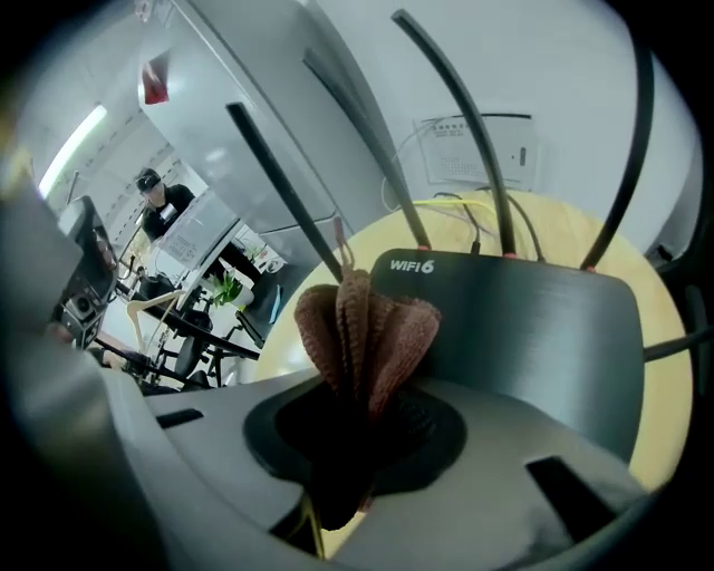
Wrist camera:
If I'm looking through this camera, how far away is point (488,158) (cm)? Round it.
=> 8 centimetres.
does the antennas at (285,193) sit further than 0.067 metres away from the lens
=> Yes.
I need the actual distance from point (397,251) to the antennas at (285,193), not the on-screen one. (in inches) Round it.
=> 4 inches.
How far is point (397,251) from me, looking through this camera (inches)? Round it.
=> 6 inches.
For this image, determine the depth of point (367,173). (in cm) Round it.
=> 59 centimetres.
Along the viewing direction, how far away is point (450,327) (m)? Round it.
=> 0.11 metres.
